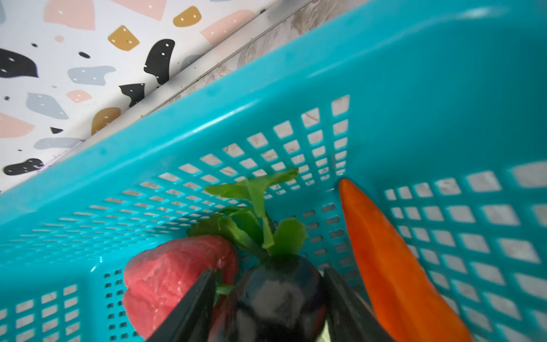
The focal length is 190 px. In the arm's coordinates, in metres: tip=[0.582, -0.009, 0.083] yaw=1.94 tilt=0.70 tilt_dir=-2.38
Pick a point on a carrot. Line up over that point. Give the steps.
Carrot: at (414, 315)
Where the gripper would land: (267, 278)
Offset right in the image ~ 0.065 m
Offset up in the image ~ -0.012 m
Image right, in the arm's axes = (cos(yaw), sin(yaw)) = (cos(1.94), sin(1.94)) = (-0.361, 0.933)
Image up, in the arm's axes = (-sin(yaw), cos(yaw)) = (-0.933, -0.361)
Move = offset right * image right + offset up * image up = 0.065 * (-0.361, 0.933) + (-0.012) * (-0.933, -0.361) = (-0.012, 0.065) m
New position = tip + move = (0.582, -0.009) + (-0.012, 0.065) = (0.570, 0.056) m
Distance to move = sqrt((-0.012)**2 + 0.065**2) = 0.066 m
Lined up to begin with (within 0.02 m)? 0.066 >= 0.02, so no
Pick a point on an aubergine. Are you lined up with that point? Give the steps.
Aubergine: at (274, 308)
Where the gripper would land: (267, 278)
Offset right in the image ~ 0.010 m
Offset up in the image ~ -0.003 m
Image right, in the arm's axes = (cos(yaw), sin(yaw)) = (cos(1.94), sin(1.94)) = (-0.361, 0.933)
Image up, in the arm's axes = (-sin(yaw), cos(yaw)) = (-0.933, -0.361)
Move = offset right * image right + offset up * image up = 0.010 * (-0.361, 0.933) + (-0.003) * (-0.933, -0.361) = (-0.001, 0.010) m
New position = tip + move = (0.582, -0.009) + (-0.001, 0.010) = (0.581, 0.001) m
Distance to move = sqrt((-0.001)**2 + 0.010**2) = 0.010 m
Lined up (within 0.02 m)? 0.010 < 0.02, so yes
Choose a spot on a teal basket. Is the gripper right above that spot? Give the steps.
Teal basket: at (441, 159)
Where the gripper would land: (267, 278)
Offset right in the image ~ 0.076 m
Offset up in the image ~ 0.049 m
Image right, in the arm's axes = (cos(yaw), sin(yaw)) = (cos(1.94), sin(1.94)) = (-0.361, 0.933)
Image up, in the arm's axes = (-sin(yaw), cos(yaw)) = (-0.933, -0.361)
Move = offset right * image right + offset up * image up = 0.076 * (-0.361, 0.933) + 0.049 * (-0.933, -0.361) = (-0.073, 0.053) m
New position = tip + move = (0.582, -0.009) + (-0.073, 0.053) = (0.509, 0.044) m
Distance to move = sqrt((-0.073)**2 + 0.053**2) = 0.090 m
Lined up (within 0.02 m)? 0.090 >= 0.02, so no
